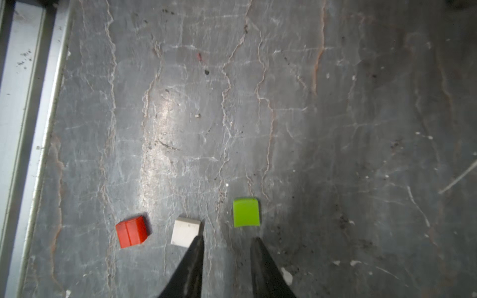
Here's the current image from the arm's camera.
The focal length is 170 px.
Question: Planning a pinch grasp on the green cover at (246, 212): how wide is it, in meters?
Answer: Around 0.020 meters, I'd say.

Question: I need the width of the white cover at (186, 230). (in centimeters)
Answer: I'd put it at 1.7 centimeters.

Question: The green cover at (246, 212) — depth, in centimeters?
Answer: About 11.8 centimeters.

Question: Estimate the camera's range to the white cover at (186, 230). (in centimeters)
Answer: Approximately 11.8 centimeters.

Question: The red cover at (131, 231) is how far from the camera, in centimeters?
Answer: Close to 11.7 centimeters.

